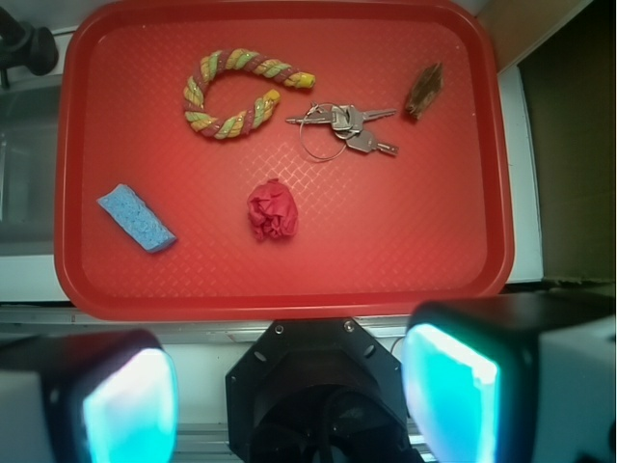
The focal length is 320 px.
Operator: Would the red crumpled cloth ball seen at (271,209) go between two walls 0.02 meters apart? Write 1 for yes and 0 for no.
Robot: 0
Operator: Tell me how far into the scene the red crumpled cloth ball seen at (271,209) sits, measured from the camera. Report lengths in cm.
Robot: 24.2 centimeters from the camera.
